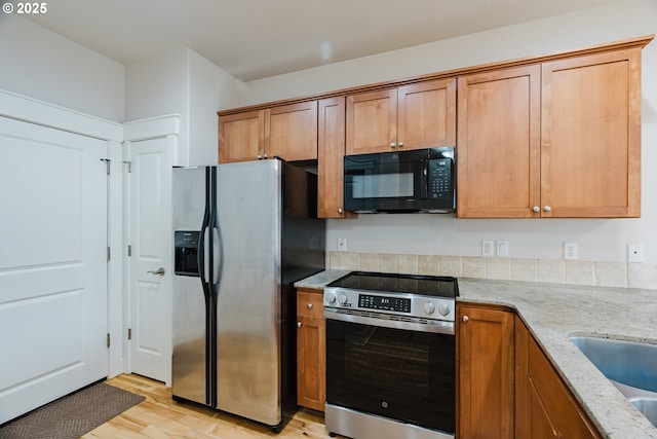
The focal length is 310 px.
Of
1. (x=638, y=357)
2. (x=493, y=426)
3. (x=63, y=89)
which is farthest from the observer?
(x=63, y=89)

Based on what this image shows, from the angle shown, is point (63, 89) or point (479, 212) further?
point (63, 89)

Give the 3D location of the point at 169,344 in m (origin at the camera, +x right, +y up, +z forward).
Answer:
(-1.30, -1.03, 2.50)

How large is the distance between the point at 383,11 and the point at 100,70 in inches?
93.3

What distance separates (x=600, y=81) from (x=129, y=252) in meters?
3.57

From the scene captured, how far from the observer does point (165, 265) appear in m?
2.52

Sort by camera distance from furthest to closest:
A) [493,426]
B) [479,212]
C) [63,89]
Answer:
[63,89] → [479,212] → [493,426]

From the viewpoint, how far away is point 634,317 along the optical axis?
136 cm

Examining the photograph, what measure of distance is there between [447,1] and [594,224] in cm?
172

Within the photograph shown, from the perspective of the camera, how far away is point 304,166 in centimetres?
262

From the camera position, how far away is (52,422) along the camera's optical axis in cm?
202

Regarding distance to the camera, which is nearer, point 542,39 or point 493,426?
point 493,426

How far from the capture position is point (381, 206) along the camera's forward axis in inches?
84.1

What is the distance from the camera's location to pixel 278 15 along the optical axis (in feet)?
6.89

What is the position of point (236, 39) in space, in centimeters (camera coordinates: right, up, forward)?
(-72, 140, 238)

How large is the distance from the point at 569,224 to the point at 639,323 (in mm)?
909

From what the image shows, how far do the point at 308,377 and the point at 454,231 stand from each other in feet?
4.88

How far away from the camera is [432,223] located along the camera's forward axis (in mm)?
2387

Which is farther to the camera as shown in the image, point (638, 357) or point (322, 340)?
point (322, 340)

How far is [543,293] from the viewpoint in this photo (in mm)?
1805

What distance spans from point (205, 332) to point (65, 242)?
4.36 ft

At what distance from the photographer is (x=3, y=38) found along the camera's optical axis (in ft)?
6.72

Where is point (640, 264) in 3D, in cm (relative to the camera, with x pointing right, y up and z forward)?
(193, -28, 190)
